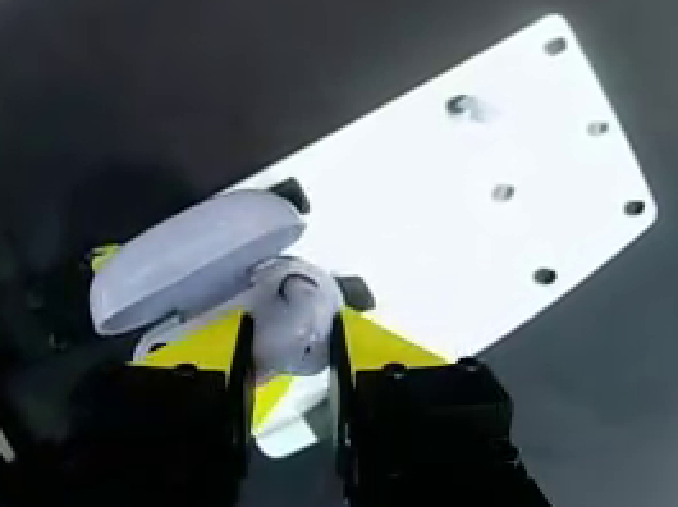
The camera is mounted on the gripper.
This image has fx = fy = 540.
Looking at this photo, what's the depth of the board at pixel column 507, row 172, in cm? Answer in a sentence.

Relative to the camera, the board at pixel column 507, row 172 sits at a depth of 30.7 centimeters.

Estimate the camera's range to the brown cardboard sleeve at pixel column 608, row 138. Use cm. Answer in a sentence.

I can't tell, because I don't see any brown cardboard sleeve.

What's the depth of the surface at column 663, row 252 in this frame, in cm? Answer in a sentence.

From the look of it, the surface at column 663, row 252 is 32.9 centimeters from the camera.

